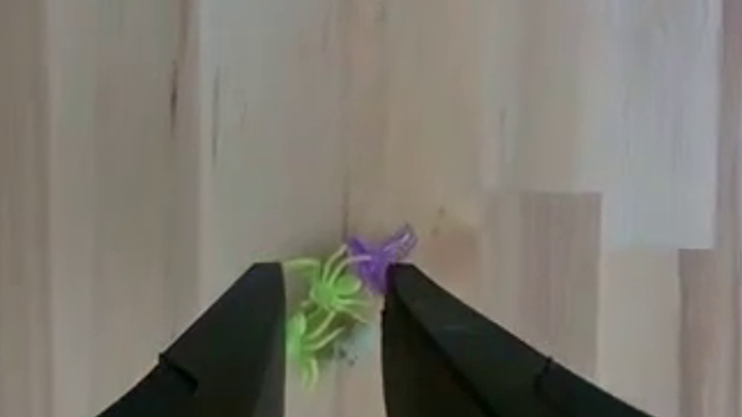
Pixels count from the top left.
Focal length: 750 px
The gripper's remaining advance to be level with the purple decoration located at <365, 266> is 114 mm.
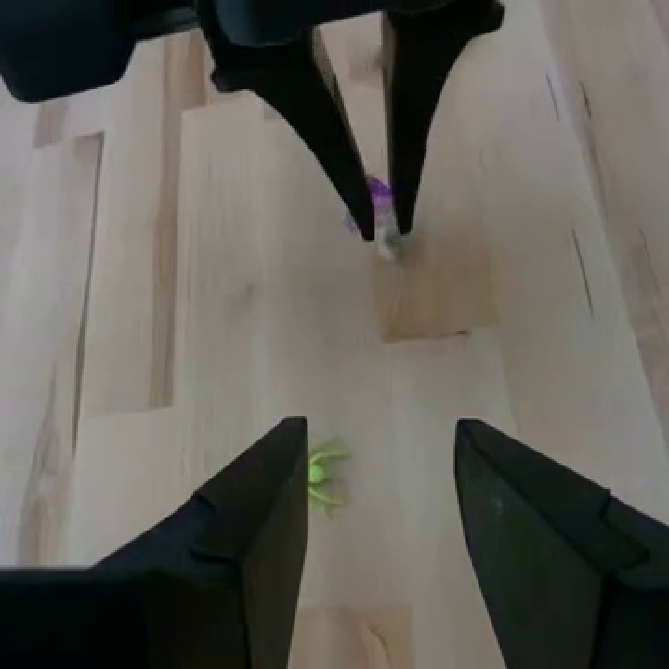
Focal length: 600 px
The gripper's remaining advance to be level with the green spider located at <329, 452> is 98 mm.
